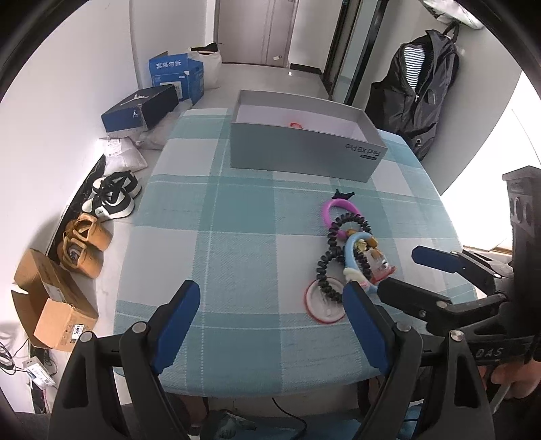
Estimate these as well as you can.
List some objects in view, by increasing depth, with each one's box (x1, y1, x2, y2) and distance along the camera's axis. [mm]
1. blue hair tie: [344, 232, 377, 294]; 163 mm
2. round white red-rimmed lid: [304, 277, 345, 324]; 165 mm
3. black spiral hair tie: [316, 212, 372, 303]; 183 mm
4. gray cardboard box: [230, 90, 387, 182]; 192 mm
5. pink hair tie: [322, 199, 361, 241]; 221 mm
6. black and white sneaker: [82, 181, 135, 220]; 586 mm
7. blue cardboard box: [101, 85, 178, 138]; 632 mm
8. black and white sneaker: [91, 171, 141, 198]; 636 mm
9. blue cardboard box: [149, 52, 204, 105]; 896 mm

